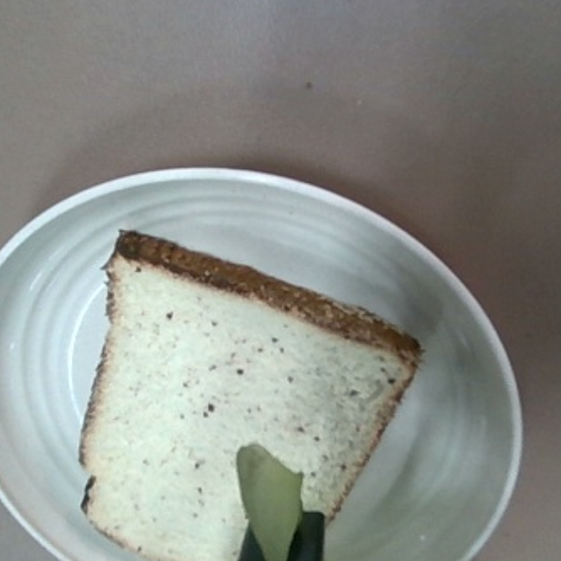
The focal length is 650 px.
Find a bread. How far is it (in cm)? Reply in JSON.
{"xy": [225, 356], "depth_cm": 22.3}
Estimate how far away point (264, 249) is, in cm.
21.1
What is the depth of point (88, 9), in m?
0.192
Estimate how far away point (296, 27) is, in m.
0.189
